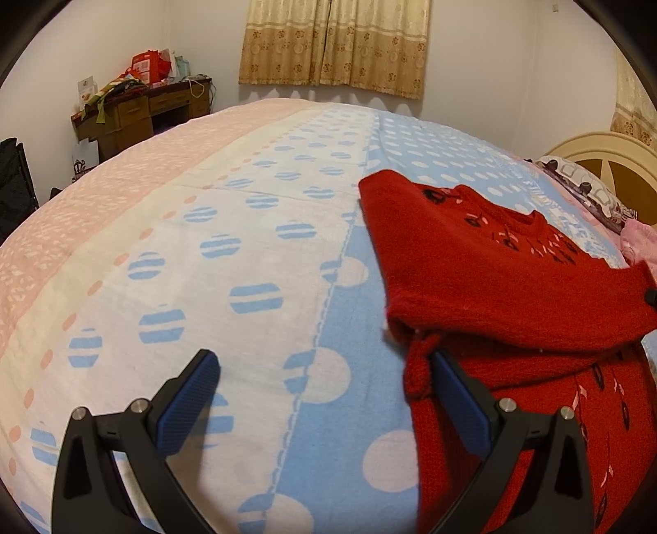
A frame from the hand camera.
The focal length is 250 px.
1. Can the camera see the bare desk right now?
No.
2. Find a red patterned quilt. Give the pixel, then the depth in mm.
Not visible.
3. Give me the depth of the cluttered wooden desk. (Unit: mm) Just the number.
1039
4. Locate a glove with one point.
No glove visible.
